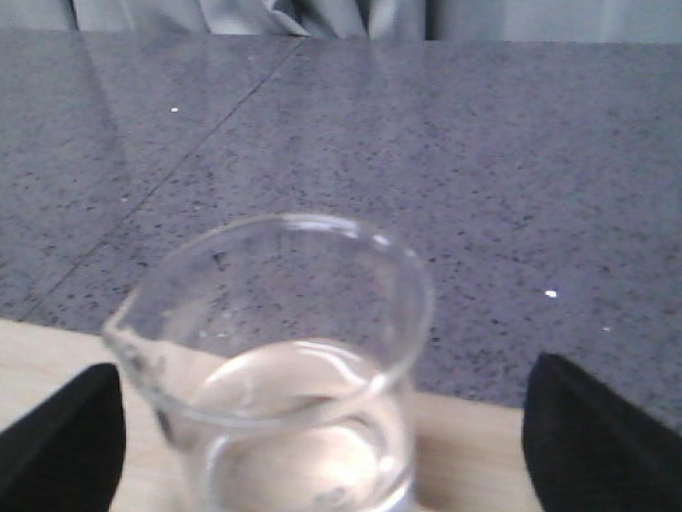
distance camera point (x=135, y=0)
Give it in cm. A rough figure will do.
Somewhere near 47 cm.
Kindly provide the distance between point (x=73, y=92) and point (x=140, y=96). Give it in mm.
About 47 mm.
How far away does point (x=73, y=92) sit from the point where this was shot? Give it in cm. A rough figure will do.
I'd say 40 cm.
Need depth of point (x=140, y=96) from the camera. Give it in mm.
Looks like 385 mm.
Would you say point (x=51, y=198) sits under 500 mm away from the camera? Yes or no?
yes
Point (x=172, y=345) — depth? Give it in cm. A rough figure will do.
Point (x=172, y=345) sits about 14 cm away.
